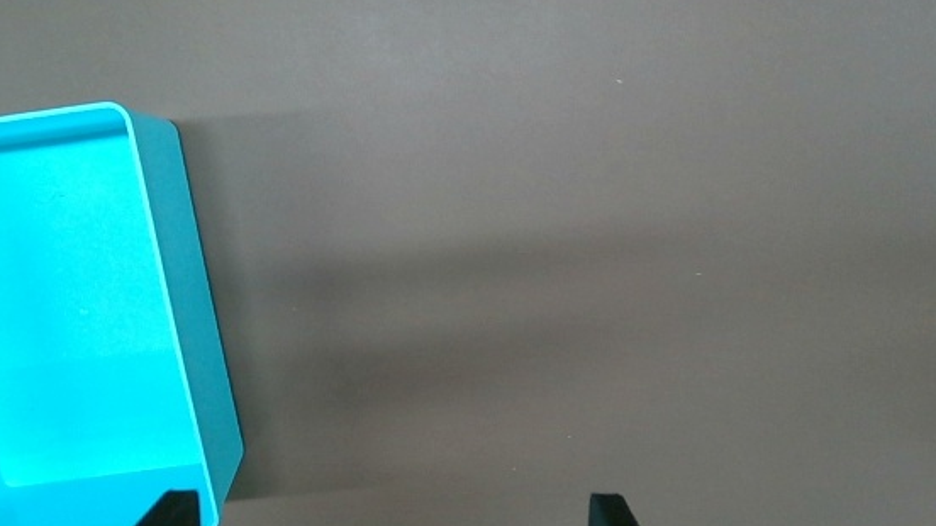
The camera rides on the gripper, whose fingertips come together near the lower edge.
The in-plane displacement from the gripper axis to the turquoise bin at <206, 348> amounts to 0.176 m left and 0.044 m down.
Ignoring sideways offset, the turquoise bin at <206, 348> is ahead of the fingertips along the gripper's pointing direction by 0.356 m.
